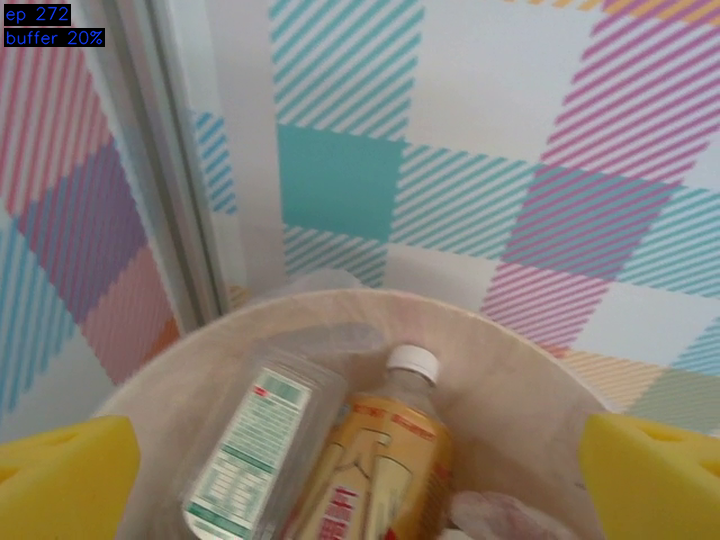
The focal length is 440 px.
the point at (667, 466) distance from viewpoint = 68 mm.
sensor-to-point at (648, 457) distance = 73 mm.
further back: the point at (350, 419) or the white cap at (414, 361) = The white cap at (414, 361).
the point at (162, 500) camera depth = 240 mm.
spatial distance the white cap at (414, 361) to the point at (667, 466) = 191 mm.
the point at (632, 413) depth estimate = 440 mm.
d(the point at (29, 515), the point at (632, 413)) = 510 mm.
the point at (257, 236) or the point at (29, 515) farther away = The point at (257, 236).
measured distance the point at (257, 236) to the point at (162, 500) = 204 mm.
